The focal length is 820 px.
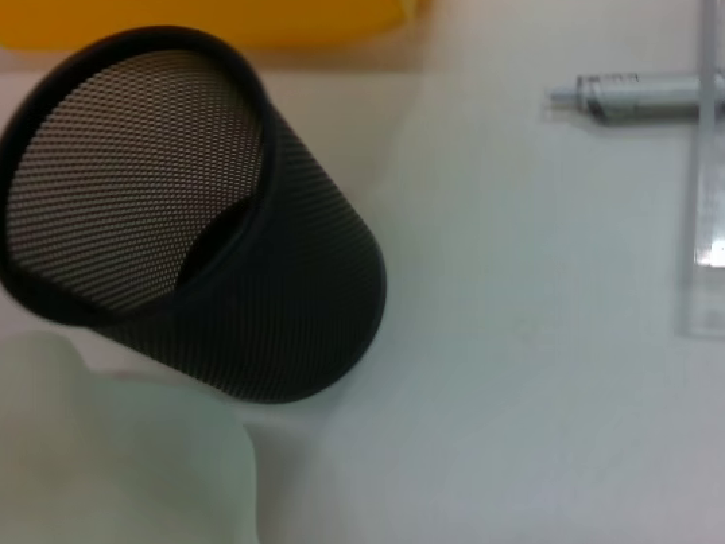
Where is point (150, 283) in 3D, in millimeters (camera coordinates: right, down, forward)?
(-71, 4, 277)

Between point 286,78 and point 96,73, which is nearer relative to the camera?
point 96,73

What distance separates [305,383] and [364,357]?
0.082 feet

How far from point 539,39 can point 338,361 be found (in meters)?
0.14

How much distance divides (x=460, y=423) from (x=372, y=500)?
37 mm

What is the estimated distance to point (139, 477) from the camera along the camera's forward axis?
0.876 ft

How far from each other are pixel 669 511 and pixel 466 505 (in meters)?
0.06

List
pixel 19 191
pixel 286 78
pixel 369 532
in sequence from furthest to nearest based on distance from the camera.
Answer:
pixel 286 78, pixel 369 532, pixel 19 191

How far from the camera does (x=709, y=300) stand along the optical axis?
252 mm

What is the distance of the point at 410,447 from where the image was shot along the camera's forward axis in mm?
265

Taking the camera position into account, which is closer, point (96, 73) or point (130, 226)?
point (96, 73)

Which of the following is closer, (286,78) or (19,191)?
(19,191)

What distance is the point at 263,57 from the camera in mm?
339

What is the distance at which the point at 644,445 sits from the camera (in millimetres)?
244

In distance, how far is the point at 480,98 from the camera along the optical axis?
0.30m

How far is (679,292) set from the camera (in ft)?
0.84

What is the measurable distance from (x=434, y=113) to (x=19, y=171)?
148mm

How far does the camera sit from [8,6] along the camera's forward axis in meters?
0.34

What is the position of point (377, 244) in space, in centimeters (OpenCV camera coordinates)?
(0.6, -1.0, 29.2)

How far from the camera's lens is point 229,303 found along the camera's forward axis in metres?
0.20

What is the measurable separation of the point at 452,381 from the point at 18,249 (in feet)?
0.45

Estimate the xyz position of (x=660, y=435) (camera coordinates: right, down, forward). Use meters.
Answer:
(0.088, 0.048, 0.244)

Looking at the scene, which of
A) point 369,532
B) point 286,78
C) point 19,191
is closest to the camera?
point 19,191
